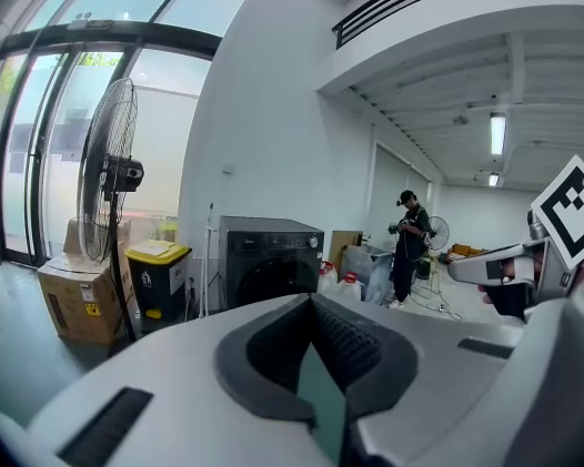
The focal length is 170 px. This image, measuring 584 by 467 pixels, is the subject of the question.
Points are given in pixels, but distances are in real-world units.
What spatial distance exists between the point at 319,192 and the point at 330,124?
84.7cm

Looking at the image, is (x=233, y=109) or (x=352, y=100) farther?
(x=352, y=100)

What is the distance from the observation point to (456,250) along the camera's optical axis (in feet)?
12.884

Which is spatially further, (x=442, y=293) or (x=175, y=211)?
(x=442, y=293)

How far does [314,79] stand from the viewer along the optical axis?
56.64 inches

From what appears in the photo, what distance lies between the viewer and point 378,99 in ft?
5.465

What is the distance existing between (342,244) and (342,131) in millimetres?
1505

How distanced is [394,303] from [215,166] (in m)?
2.732

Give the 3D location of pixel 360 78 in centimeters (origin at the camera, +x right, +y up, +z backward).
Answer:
(64.9, 152.0, -114.3)

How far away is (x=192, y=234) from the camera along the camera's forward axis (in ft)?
4.323

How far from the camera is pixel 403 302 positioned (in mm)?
2222

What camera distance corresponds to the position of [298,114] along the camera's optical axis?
148.3cm

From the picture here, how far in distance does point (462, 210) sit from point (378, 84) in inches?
199.55

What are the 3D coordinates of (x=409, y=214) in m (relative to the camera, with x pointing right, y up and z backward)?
(1.593, 0.226, -1.955)

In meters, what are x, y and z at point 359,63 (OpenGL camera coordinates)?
(0.568, 1.489, -0.956)

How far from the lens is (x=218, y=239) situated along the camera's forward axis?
4.532 ft

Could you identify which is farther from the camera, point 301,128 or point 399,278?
point 399,278

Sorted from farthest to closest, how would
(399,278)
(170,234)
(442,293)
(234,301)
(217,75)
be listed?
(442,293)
(399,278)
(170,234)
(217,75)
(234,301)

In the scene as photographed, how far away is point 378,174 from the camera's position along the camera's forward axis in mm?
2492

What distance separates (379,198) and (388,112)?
1.422 metres

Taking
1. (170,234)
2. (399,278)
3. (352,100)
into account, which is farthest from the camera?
(399,278)

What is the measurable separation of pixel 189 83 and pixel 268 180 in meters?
1.306

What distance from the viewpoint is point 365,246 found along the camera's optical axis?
2.286 metres
